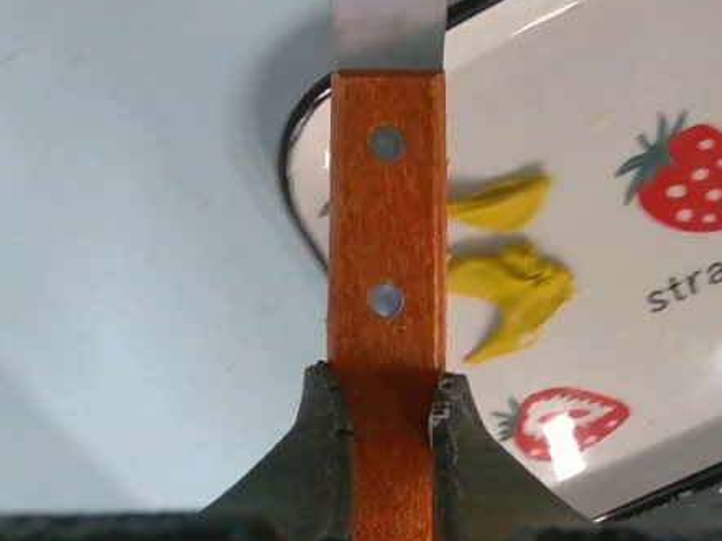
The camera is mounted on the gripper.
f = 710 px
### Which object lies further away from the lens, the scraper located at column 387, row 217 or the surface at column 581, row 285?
The surface at column 581, row 285 sits farther back.

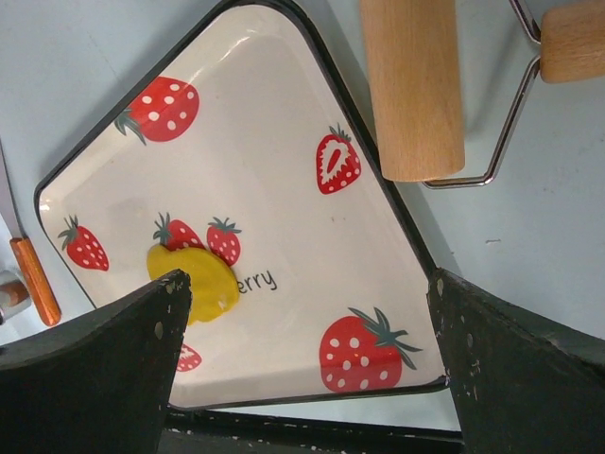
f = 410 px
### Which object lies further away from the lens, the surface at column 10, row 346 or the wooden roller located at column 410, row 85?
The wooden roller located at column 410, row 85 sits farther back.

